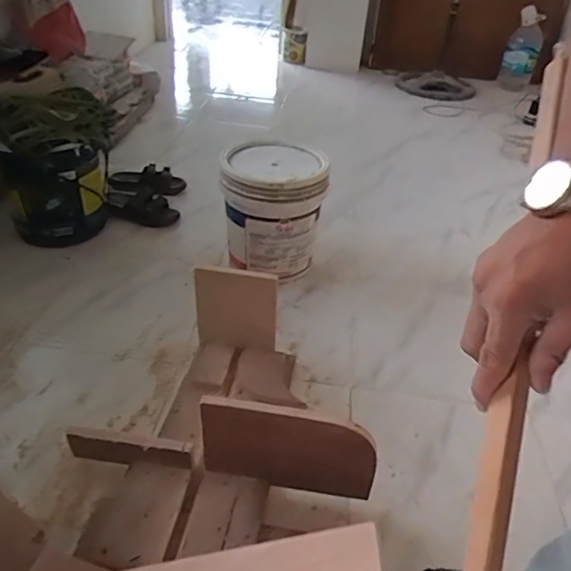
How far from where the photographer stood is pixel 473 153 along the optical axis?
2.31 metres

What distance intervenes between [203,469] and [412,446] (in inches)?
17.09

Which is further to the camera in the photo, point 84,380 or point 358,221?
point 358,221

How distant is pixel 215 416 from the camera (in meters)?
0.84

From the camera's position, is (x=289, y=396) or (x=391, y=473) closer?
(x=391, y=473)

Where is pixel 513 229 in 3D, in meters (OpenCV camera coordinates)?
(0.170, -0.042, 0.377)

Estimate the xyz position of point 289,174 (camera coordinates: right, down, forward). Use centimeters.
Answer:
(1.0, -30.8, 140.3)

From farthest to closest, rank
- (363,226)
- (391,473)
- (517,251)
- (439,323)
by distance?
1. (363,226)
2. (439,323)
3. (391,473)
4. (517,251)

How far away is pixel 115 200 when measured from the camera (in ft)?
5.22

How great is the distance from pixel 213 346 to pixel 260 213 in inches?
14.18

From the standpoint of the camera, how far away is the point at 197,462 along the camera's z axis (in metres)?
0.94

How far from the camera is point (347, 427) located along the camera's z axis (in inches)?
32.13

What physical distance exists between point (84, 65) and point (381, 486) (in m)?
1.86

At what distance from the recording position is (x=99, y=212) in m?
1.50

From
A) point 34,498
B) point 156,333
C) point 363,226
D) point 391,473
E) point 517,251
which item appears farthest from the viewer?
point 363,226

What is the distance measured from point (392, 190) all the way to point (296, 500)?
1.39 m

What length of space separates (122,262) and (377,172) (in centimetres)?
115.3

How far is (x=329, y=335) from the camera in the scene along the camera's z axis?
131.5 centimetres

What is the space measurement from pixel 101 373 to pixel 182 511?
39.6 cm

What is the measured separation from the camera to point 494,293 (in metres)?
0.34

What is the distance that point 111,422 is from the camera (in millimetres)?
1032

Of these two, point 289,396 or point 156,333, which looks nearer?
point 289,396

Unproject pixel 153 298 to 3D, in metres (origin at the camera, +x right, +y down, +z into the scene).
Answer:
(-0.350, 0.035, 1.342)
